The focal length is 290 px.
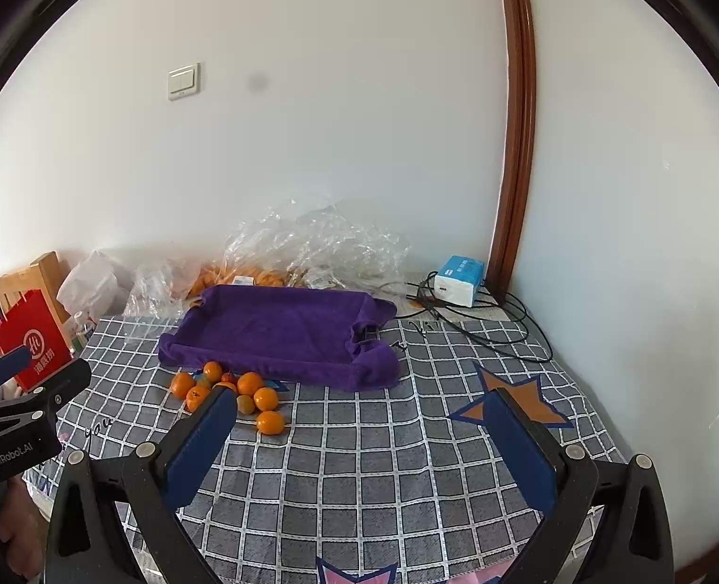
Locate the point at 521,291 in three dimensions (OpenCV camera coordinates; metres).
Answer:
(0.410, -0.006, 0.652)

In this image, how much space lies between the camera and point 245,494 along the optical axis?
9.74 inches

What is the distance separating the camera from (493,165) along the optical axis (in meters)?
0.619

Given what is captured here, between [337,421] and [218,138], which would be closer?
[337,421]

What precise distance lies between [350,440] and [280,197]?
53.8cm

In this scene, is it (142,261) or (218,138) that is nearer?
(218,138)

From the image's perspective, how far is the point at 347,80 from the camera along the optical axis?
51.3 cm

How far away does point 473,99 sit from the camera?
0.540 metres

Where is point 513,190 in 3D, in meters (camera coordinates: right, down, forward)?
(0.379, -0.255, 0.612)

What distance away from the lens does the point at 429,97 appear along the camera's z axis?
0.539 meters

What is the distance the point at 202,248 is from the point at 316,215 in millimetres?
319

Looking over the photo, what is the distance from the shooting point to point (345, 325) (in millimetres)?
525

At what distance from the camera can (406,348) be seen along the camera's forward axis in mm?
467

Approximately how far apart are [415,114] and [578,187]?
382 millimetres

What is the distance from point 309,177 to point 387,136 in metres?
0.201

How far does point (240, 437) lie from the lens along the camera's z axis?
1.027 ft

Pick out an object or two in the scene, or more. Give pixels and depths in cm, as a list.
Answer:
- oranges (249,383): 36.6 cm

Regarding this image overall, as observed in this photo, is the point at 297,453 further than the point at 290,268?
No
